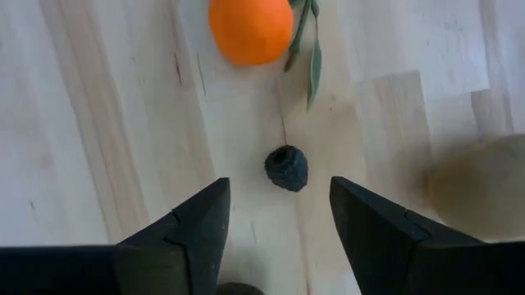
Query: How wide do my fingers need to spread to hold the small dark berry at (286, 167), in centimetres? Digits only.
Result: 2.3
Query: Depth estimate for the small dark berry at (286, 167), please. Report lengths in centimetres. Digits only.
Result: 14.1
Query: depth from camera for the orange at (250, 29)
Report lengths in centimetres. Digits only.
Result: 11.8
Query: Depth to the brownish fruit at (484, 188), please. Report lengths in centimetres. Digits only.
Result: 13.0
